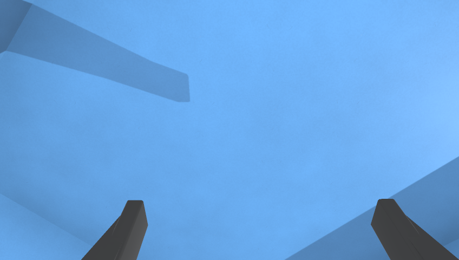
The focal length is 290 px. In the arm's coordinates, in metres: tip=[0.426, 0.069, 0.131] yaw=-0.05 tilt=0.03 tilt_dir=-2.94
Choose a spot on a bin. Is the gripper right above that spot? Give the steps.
Bin: at (227, 125)
Where the gripper would land: (254, 140)
Gap right in the image ≈ -0.014 m
Gap up in the image ≈ 0.009 m
Image right, in the arm's axes = (cos(yaw), sin(yaw)) = (cos(-0.05), sin(-0.05)) = (0.999, -0.050)
Image up, in the arm's axes = (-sin(yaw), cos(yaw)) = (0.050, 0.999)
Move = gap right * image right + gap up * image up = -0.014 * (0.999, -0.050) + 0.009 * (0.050, 0.999) = (-0.014, 0.010) m
New position = tip + move = (0.426, 0.069) + (-0.014, 0.010) = (0.412, 0.079) m
Length of the move = sqrt((-0.014)^2 + 0.010^2) = 0.017 m
Lined up (within 0.02 m)? 0.017 < 0.02, so yes
